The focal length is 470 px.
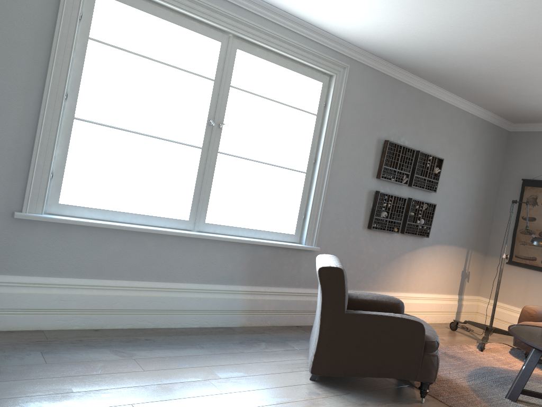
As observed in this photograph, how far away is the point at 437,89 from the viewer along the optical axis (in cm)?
533

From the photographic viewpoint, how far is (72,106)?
3.21 m

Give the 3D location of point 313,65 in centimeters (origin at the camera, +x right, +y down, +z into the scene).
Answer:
(39, -124, 433)

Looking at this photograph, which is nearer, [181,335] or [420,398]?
[420,398]

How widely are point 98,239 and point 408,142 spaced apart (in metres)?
3.46

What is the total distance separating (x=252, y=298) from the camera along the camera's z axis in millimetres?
4188

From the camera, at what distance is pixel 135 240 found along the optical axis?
3.54 meters

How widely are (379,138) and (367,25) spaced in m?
1.34

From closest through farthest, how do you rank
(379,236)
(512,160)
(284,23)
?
(284,23) < (379,236) < (512,160)

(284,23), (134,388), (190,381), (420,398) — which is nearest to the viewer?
(134,388)

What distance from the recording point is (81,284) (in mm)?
3319

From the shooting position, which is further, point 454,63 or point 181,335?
point 454,63

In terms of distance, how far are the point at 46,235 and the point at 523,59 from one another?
161 inches

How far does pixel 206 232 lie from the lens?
155 inches

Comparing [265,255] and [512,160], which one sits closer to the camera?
[265,255]

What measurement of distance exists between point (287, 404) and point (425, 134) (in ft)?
12.1

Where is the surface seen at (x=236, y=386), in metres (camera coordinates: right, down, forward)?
(-0.21, 1.13, 2.85)

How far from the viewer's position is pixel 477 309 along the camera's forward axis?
20.9 ft

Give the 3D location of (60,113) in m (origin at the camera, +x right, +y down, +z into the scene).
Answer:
(-1.40, -0.58, 3.13)

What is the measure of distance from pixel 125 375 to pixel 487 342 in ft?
13.9

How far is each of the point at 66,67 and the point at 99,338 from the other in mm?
1841

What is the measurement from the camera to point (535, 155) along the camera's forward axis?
611 cm

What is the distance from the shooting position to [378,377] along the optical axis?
10.2 feet
